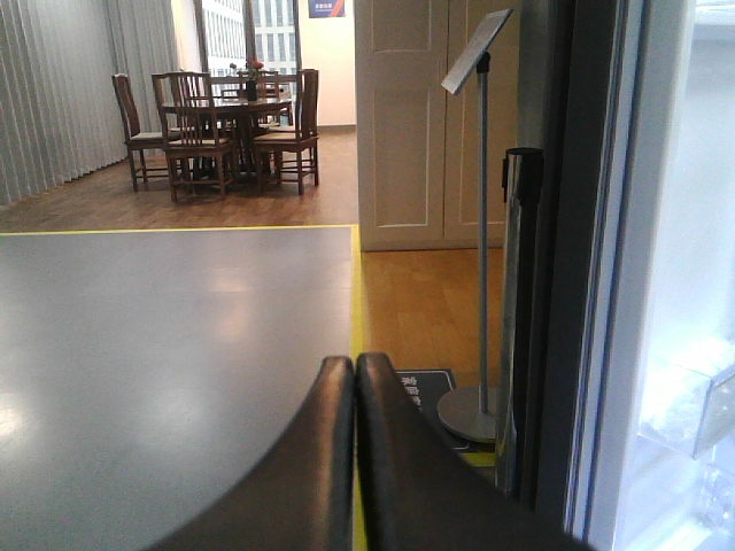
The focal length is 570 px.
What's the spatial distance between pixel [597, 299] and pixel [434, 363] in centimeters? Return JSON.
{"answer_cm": 166}
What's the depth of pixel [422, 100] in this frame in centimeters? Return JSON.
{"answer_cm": 317}
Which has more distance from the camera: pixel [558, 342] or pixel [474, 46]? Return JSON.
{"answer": "pixel [474, 46]"}
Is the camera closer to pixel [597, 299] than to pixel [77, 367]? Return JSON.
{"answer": true}
